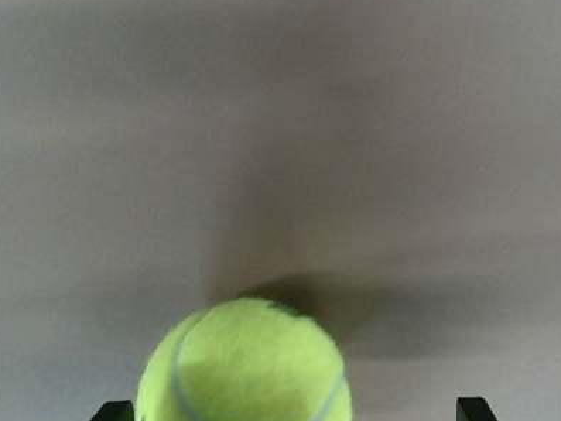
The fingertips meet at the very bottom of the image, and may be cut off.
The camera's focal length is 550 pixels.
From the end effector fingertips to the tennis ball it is 2 cm.
